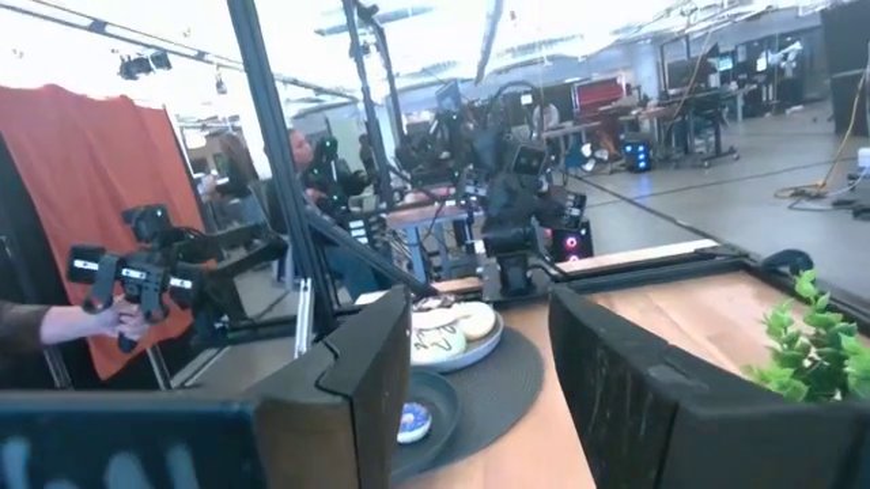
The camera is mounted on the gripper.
**Is the gripper currently to the right of the donut at <415, 425>, so that it must move left? Return JSON.**
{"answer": true}

**please estimate depth for the leafy plant at <817, 372>
Answer in cm. Return JSON.**
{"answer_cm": 24.5}

**Please give the horizontal and the vertical move that line up the jaws with the leafy plant at <817, 372>. Answer in cm. Return JSON. Positive means right and down.**
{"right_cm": 20.4, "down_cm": 9.8}

**Give the along-axis distance from the fingertip plane to the donut at <415, 425>. Answer in cm. Return JSON.**
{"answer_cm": 26.0}

